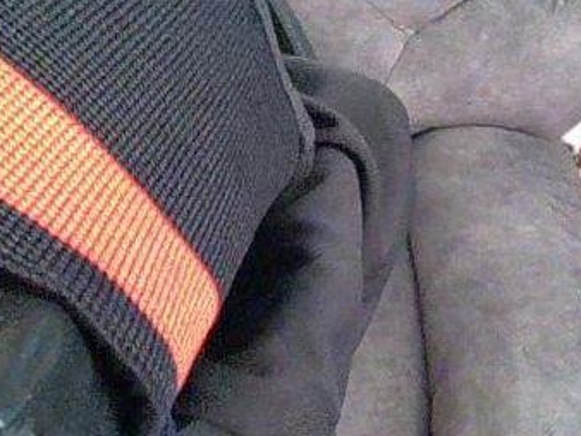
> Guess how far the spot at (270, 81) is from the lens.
Approximately 10.7 centimeters.
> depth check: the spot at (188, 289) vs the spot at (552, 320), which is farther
It would be the spot at (552, 320).
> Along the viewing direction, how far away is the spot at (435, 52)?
Maybe 88.2 centimeters.
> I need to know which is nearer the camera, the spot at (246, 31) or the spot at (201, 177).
The spot at (201, 177) is in front.
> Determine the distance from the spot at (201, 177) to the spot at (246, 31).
Best guess: 3.1 centimeters.
